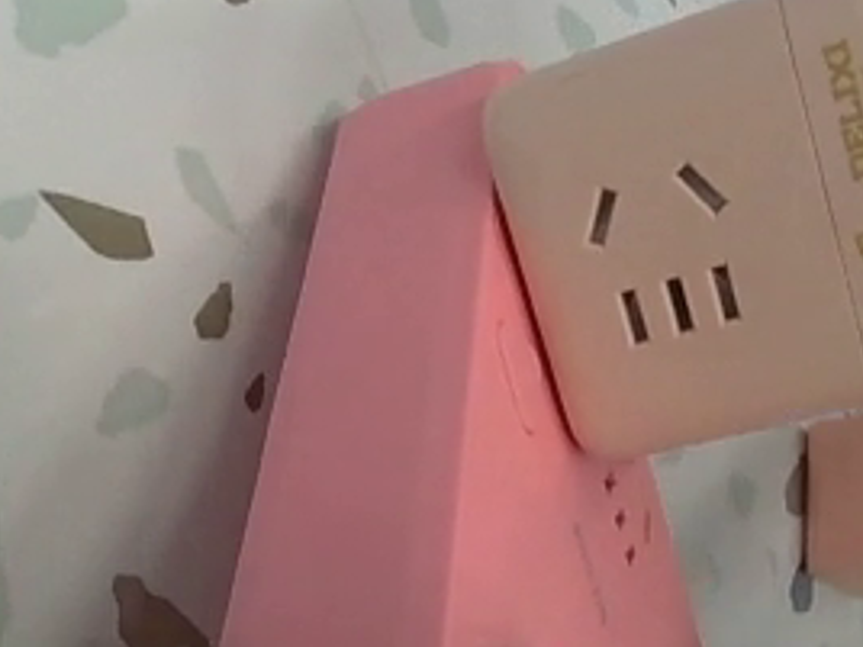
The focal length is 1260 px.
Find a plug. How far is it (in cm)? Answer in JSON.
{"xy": [732, 185], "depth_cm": 16.3}
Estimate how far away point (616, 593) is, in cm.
19.1
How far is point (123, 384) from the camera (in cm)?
17.7
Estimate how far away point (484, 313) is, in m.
0.16
